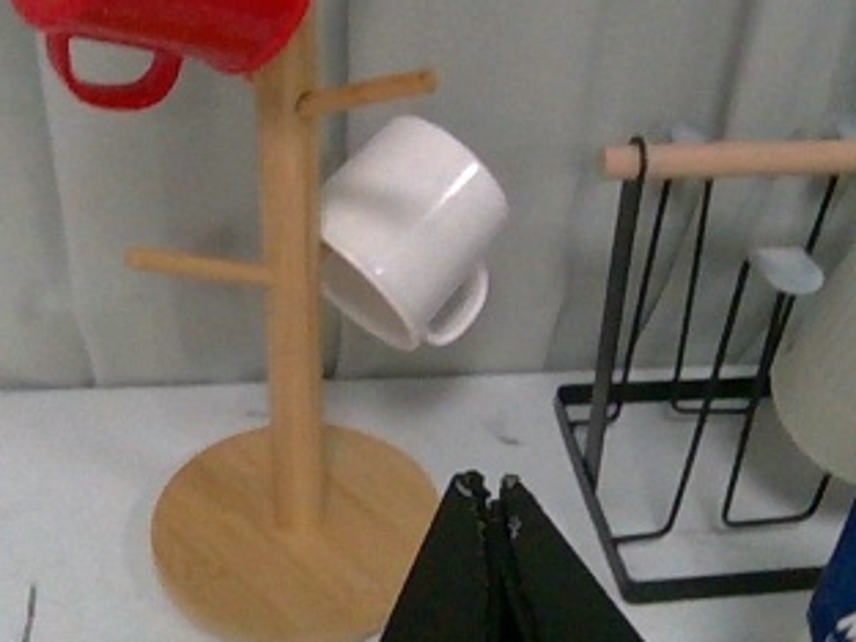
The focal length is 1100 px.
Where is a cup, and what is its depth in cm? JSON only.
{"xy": [410, 207], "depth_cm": 41.2}
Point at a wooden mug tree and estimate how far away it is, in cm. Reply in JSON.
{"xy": [289, 530], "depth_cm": 46.4}
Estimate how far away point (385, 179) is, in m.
0.417
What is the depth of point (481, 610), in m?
0.079
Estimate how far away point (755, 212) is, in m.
0.496
